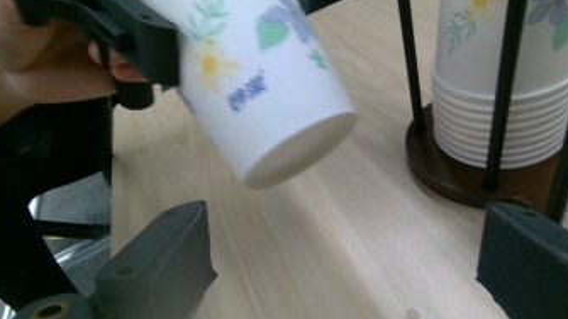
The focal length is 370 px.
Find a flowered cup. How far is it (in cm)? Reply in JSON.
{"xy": [260, 90], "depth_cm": 12.1}
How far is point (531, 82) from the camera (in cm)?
16.4
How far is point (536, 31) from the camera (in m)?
0.150
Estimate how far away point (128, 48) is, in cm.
13.4
